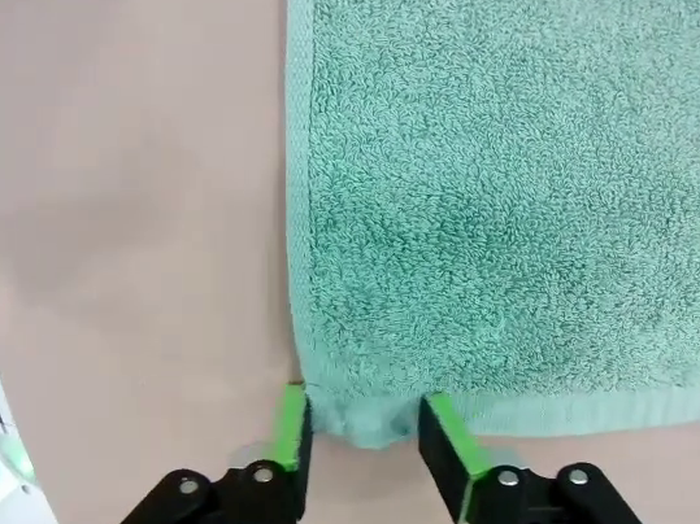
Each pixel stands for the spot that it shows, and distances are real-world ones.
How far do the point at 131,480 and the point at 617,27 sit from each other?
240mm

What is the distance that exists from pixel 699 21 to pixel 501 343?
4.92 inches

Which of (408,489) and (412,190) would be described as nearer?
(412,190)

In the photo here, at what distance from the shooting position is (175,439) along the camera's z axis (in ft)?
0.520

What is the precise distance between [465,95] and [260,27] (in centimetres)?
6.0

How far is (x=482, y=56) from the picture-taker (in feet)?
0.382

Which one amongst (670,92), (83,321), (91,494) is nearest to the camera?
(670,92)

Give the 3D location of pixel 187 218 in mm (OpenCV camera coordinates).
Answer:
(-49, -13, 136)

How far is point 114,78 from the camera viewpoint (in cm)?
12.5

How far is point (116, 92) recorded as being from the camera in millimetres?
127

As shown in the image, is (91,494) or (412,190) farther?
(91,494)

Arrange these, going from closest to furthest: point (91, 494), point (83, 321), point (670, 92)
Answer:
point (670, 92), point (83, 321), point (91, 494)

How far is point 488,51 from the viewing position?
0.116 metres

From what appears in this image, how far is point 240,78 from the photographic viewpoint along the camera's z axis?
124mm

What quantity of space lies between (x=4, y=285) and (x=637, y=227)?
22.4cm

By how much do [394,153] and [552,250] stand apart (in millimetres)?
54

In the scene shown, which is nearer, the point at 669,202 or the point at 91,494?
the point at 669,202

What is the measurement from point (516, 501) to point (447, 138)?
0.303 feet

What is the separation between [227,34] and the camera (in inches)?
4.74

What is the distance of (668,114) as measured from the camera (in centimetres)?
11.5

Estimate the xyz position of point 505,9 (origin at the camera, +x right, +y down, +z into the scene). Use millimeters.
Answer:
(42, -70, 112)

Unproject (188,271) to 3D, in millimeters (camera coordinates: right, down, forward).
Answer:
(-50, 3, 140)

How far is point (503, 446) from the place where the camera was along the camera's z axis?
14.8cm
